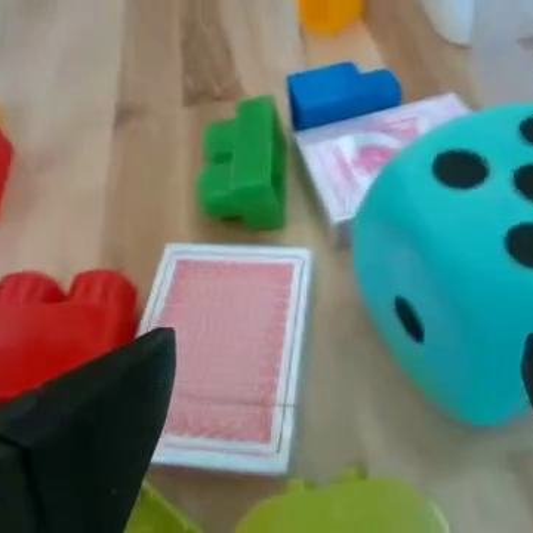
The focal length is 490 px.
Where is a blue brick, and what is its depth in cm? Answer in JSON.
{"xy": [338, 94], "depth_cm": 24.7}
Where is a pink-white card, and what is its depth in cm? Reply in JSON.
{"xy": [228, 295], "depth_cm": 19.5}
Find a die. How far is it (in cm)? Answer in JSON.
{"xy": [532, 230], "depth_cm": 12.6}
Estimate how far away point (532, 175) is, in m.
0.137
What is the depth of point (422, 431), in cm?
17.6
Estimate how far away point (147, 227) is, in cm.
24.3
